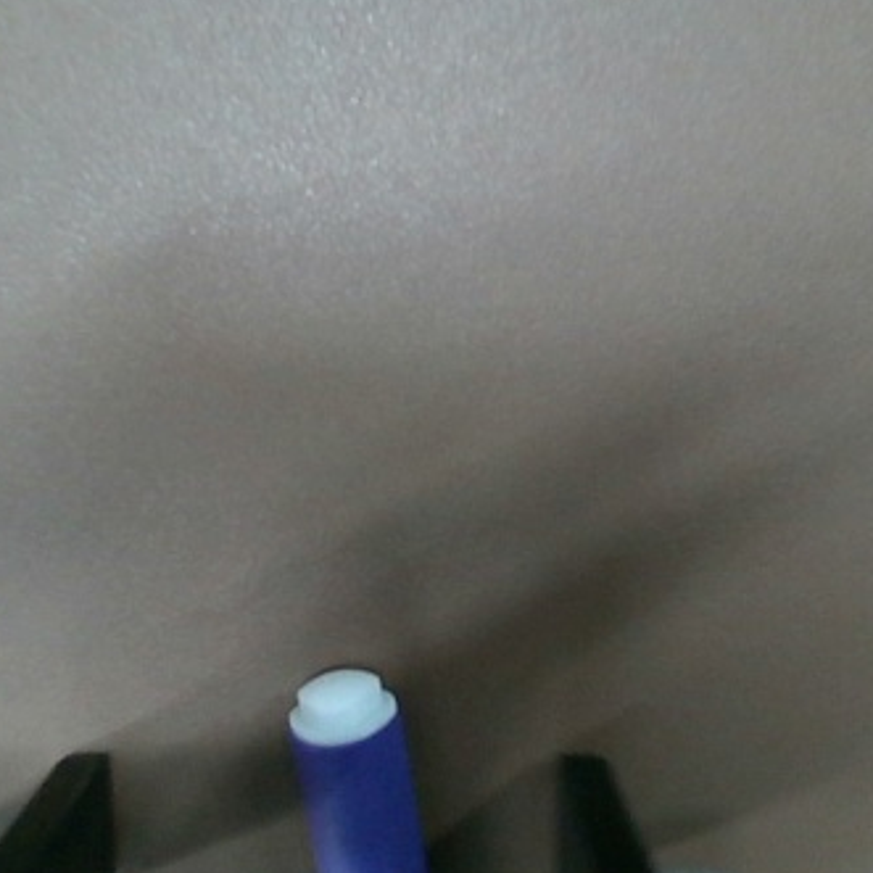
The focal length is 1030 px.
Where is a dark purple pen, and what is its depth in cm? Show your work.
Location: (367, 853)
Endpoints: (316, 866), (426, 847)
Size in the image = √((426 - 316)² + (866 - 847)²) = 112 px
Actual size ≈ 1.5 cm
Depth = focal length · actual size / size in the image = 1030 · 1.5 / 112 = 13.8 cm
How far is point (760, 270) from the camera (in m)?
0.14
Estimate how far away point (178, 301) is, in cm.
13.8
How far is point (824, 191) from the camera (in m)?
0.14
